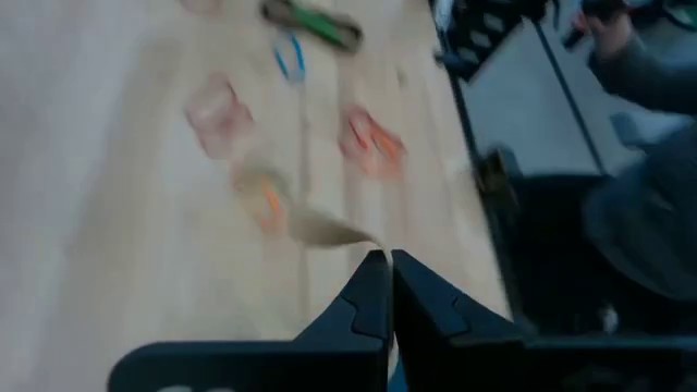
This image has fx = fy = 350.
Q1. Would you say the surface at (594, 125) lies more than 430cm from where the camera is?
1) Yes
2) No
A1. 2

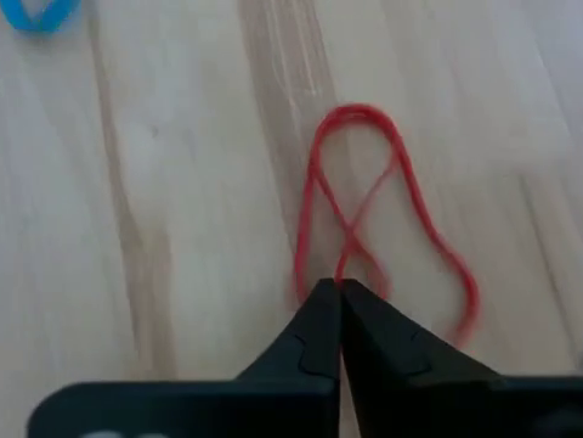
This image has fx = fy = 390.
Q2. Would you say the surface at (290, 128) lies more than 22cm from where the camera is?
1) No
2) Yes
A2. 1

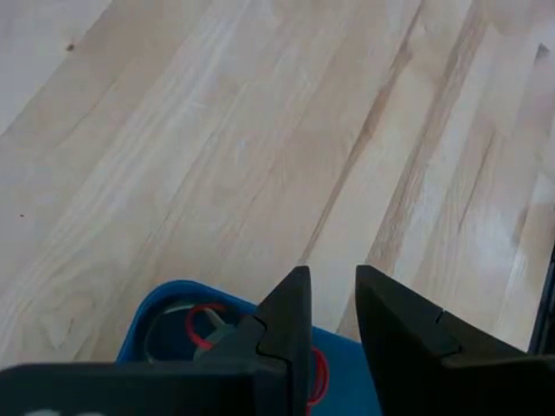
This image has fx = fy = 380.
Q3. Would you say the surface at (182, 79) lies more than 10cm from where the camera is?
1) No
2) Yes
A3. 2

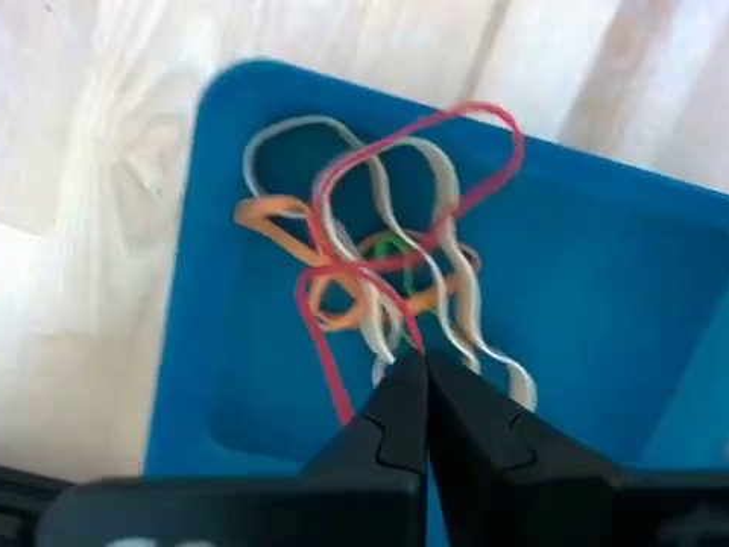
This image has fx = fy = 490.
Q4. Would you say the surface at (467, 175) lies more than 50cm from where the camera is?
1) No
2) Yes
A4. 1

